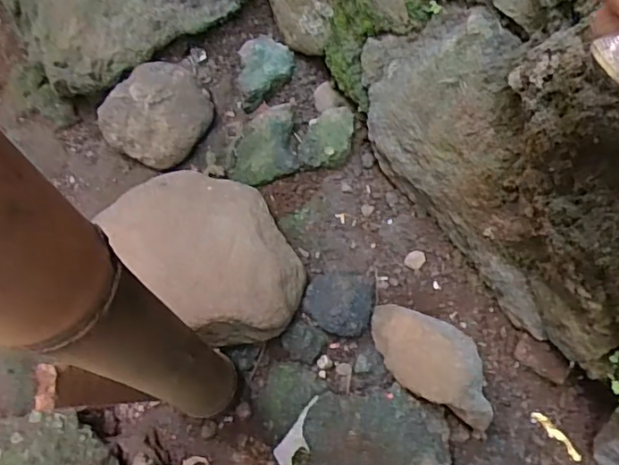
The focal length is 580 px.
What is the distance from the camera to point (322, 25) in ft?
2.259

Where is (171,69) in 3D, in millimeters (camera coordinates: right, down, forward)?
(-171, -203, 725)

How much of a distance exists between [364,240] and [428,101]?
18.5 centimetres

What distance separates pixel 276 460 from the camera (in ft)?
1.903

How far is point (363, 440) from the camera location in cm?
53.7

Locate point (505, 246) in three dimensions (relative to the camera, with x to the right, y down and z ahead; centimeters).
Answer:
(17.9, 1.3, 53.4)

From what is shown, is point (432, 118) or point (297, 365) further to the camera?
point (297, 365)

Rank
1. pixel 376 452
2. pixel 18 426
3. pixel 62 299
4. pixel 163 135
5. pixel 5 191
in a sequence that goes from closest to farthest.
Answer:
pixel 5 191, pixel 62 299, pixel 376 452, pixel 18 426, pixel 163 135

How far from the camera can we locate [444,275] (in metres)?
0.621

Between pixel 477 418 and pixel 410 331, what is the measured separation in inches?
3.78

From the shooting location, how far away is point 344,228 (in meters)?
0.668

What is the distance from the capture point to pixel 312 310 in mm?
610

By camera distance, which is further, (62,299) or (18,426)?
(18,426)

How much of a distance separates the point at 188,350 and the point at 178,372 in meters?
0.016

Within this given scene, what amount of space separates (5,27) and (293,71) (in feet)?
1.684

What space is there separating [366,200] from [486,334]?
0.654ft

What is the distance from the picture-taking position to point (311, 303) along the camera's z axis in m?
0.611

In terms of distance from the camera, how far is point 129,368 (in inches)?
13.44

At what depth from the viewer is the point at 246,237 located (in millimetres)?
591

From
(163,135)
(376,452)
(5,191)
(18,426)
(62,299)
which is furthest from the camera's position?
(163,135)

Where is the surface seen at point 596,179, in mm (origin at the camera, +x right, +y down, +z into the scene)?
(178, -33, 362)

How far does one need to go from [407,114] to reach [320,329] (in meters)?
0.238
